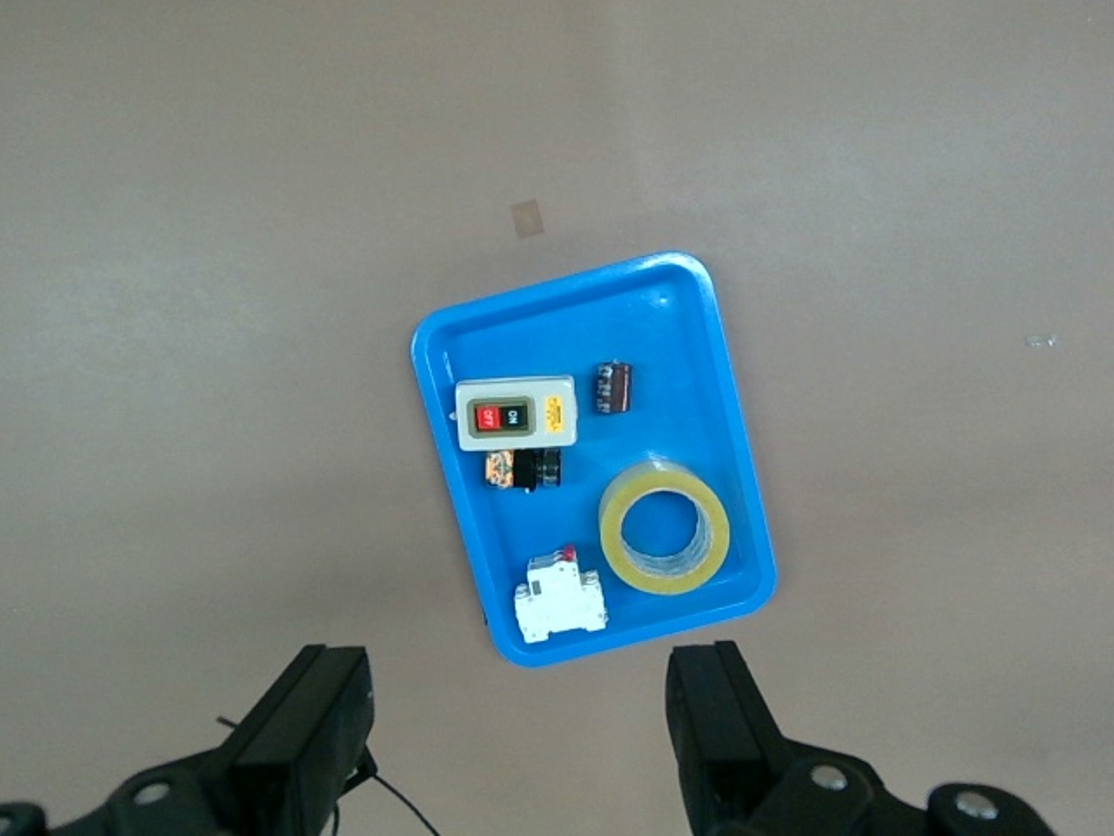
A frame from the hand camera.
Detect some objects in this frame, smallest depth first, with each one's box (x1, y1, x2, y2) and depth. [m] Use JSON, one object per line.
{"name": "white circuit breaker", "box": [454, 376, 578, 451], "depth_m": 0.556}
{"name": "black cylindrical capacitor", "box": [595, 361, 632, 415], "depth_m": 0.581}
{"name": "clear tape roll", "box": [599, 460, 729, 596], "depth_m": 0.589}
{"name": "white circuit breaker", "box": [513, 545, 607, 643], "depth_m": 0.596}
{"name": "blue plastic tray", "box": [411, 253, 776, 667], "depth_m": 0.602}

